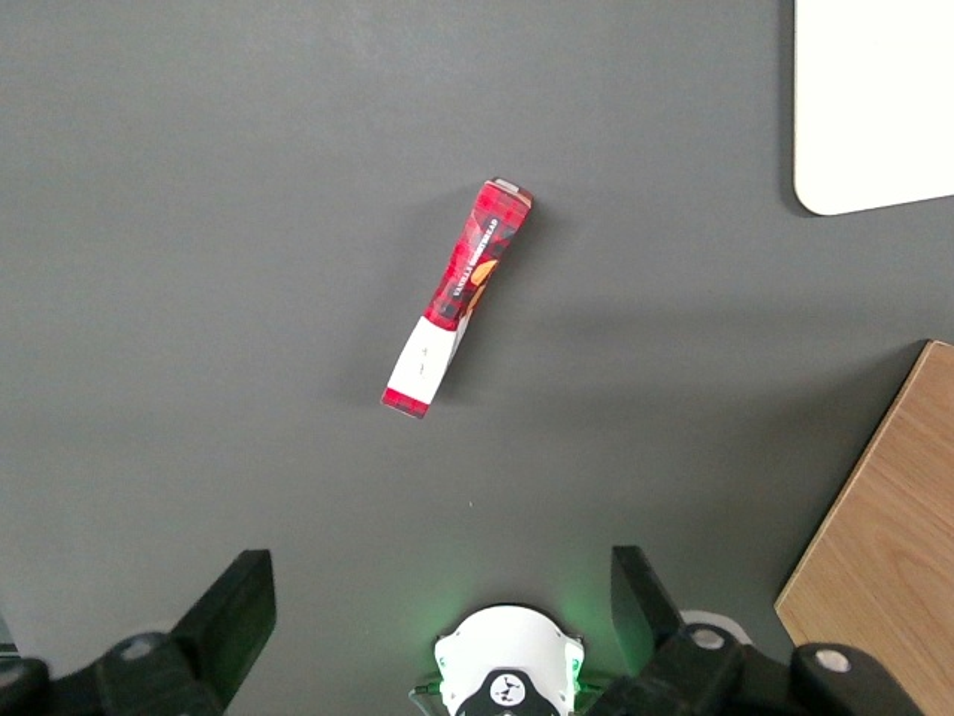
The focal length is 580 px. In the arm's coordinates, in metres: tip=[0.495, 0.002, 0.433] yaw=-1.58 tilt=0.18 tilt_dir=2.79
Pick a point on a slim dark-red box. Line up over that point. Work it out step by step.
Slim dark-red box: pixel (455, 300)
Where the gripper would land: (492, 274)
Offset right in the image ~ -0.030 m
Offset up in the image ~ -0.010 m
Image right, in the arm's axes = (cos(yaw), sin(yaw)) = (cos(-1.58), sin(-1.58)) = (-0.009, -1.000)
Image up, in the arm's axes = (-sin(yaw), cos(yaw)) = (1.000, -0.009)
Move = offset right * image right + offset up * image up = -0.030 * (-0.009, -1.000) + (-0.010) * (1.000, -0.009) = (-0.010, 0.030) m
Goal = tip + move = (0.495, 0.002) + (-0.010, 0.030) = (0.485, 0.032) m
Distance to move = sqrt((-0.010)**2 + 0.030**2) = 0.032 m
Lined up already (within 0.02 m)? 0.032 >= 0.02, so no
